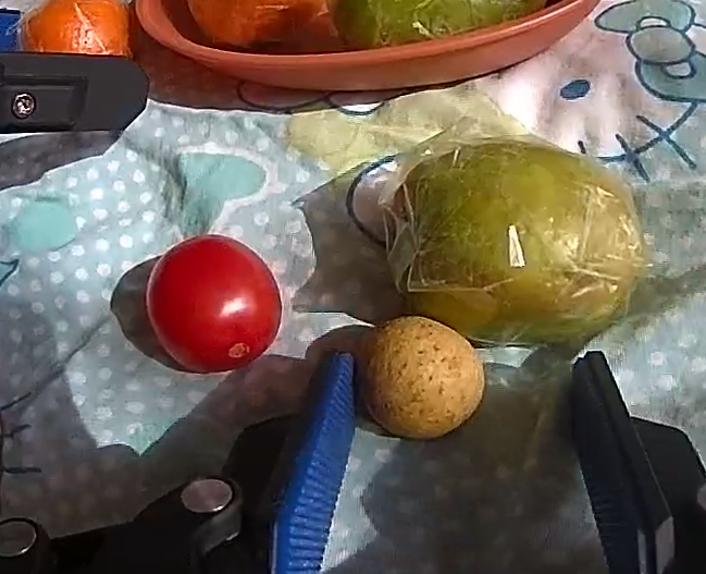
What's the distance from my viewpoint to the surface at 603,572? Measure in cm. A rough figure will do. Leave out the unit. 10
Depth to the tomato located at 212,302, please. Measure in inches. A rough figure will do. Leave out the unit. 5
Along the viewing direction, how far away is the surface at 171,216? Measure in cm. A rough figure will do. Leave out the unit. 17
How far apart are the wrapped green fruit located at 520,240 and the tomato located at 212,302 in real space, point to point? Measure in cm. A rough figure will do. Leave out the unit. 6
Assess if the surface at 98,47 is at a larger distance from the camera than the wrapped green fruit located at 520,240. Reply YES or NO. YES
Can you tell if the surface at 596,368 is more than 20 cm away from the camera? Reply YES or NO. NO
